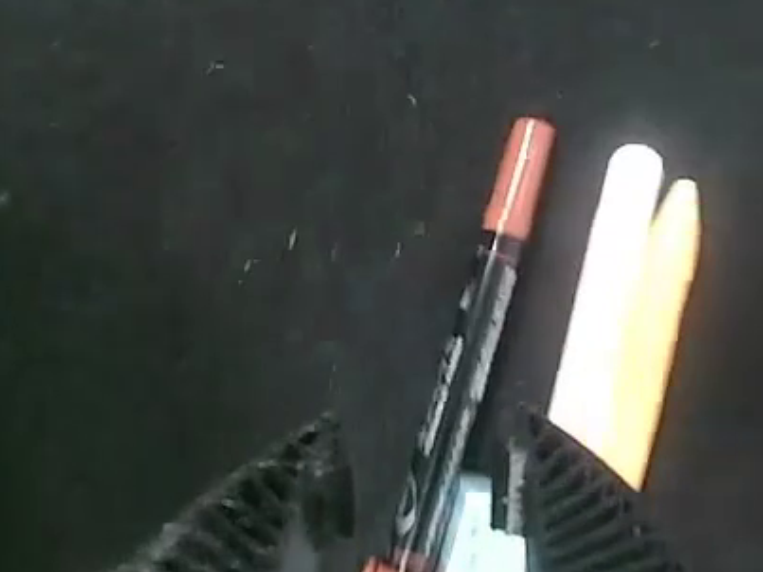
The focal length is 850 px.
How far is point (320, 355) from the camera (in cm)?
18.6
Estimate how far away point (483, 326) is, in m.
0.183
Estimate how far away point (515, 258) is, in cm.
18.5
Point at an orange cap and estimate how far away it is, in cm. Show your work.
Location: (525, 156)
Endpoints: (504, 233), (534, 118)
Span in pixels = √((534 - 504)² + (233 - 118)²) = 119 px
Physical span ≈ 2.6 cm
Depth = focal length · physical span / span in pixels = 850 · 2.6 / 119 = 18.6 cm
